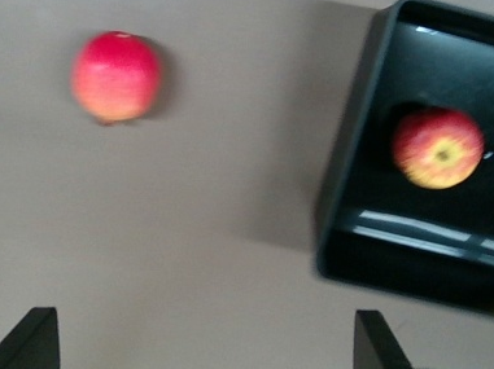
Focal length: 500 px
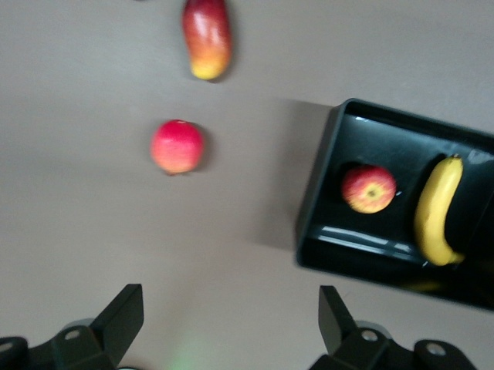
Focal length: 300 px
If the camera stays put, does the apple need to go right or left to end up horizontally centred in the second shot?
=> left
